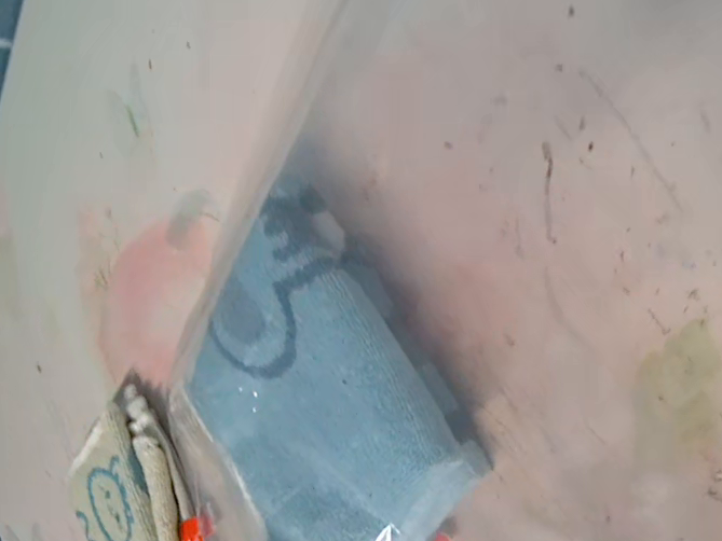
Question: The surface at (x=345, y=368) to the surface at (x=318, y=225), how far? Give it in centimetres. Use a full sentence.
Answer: The actual distance between the surface at (x=345, y=368) and the surface at (x=318, y=225) is close to 8.1 centimetres.

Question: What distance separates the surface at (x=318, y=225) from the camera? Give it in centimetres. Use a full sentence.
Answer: From where the picture was taken, the surface at (x=318, y=225) is about 33.0 centimetres away.

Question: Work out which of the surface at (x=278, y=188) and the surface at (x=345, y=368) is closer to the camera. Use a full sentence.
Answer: In this photo, of the surface at (x=278, y=188) and the surface at (x=345, y=368), the one closer to the camera is the surface at (x=345, y=368).

